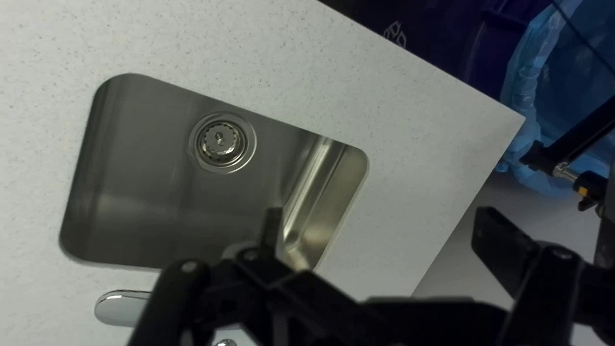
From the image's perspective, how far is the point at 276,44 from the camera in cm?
41.7

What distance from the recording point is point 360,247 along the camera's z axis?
0.62 meters

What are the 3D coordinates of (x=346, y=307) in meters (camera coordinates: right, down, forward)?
(0.009, 0.032, 0.085)

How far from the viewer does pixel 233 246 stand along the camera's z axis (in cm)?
68.3

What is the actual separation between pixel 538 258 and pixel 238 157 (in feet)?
1.88

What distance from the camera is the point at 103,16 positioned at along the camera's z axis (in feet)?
1.15

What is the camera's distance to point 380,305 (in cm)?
9.6

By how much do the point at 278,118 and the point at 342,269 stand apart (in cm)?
31.4

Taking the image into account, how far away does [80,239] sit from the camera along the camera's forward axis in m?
0.50

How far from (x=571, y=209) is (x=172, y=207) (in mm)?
885

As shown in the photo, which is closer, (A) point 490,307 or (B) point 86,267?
(A) point 490,307

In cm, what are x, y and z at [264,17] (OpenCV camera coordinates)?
(-5.0, -17.8, 39.9)

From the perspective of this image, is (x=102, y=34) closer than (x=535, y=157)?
Yes

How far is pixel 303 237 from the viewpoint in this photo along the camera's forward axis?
706 mm

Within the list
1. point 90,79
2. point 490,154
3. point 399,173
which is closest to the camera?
point 90,79

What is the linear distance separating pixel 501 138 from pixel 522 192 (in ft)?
1.24

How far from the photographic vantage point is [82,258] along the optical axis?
0.47 meters
